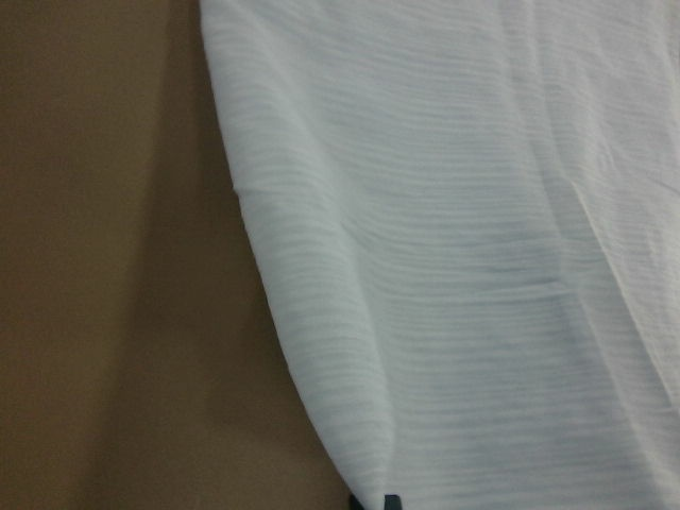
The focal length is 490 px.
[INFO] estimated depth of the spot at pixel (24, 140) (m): 0.231
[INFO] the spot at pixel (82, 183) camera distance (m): 0.238
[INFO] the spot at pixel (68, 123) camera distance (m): 0.240
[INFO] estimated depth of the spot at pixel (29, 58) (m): 0.235
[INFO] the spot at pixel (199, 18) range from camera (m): 0.265
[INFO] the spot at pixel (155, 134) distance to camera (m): 0.252
